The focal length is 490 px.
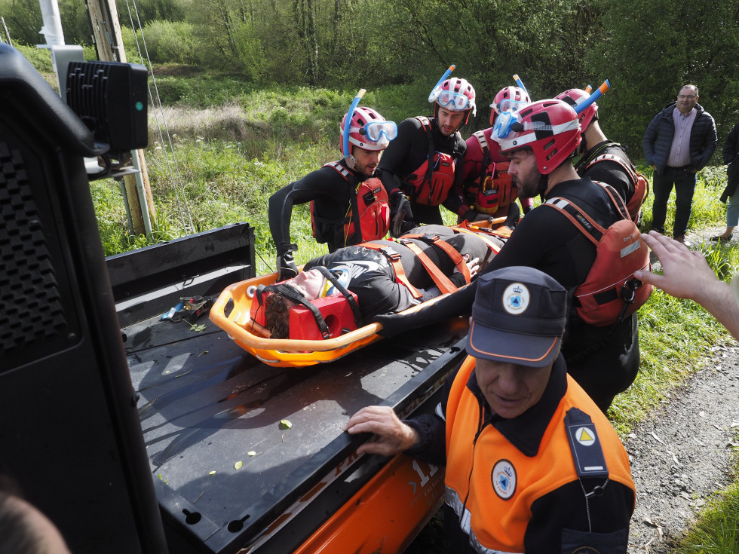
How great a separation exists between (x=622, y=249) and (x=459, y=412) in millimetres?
1229

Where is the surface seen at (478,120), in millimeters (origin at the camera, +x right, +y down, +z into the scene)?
(4668, -6719, 20859)

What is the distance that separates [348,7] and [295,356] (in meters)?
31.3

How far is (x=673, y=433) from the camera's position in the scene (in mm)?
3887

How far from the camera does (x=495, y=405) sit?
170 centimetres

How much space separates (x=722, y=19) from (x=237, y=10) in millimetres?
27474

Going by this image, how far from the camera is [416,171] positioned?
15.9 feet

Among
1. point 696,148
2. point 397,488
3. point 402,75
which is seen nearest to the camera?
point 397,488

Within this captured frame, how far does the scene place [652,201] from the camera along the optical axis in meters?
9.30

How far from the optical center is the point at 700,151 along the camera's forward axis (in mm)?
7344

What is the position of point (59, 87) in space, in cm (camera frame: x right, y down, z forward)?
(-65, -40, 103)

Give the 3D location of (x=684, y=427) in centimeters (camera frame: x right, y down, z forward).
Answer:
(255, 122, 395)

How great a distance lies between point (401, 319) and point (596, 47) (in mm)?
17896

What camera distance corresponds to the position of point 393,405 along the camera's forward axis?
2137 millimetres

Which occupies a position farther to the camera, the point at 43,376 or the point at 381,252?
the point at 381,252

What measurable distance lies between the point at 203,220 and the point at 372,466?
7.08 metres

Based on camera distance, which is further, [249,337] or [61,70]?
[249,337]

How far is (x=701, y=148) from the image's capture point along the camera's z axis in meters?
7.35

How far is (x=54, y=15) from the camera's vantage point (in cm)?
117

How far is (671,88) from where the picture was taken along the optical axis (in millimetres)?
14922

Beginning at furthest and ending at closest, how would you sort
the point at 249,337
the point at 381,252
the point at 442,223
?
the point at 442,223, the point at 381,252, the point at 249,337

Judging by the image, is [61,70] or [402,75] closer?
[61,70]

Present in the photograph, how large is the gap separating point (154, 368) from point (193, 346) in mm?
308
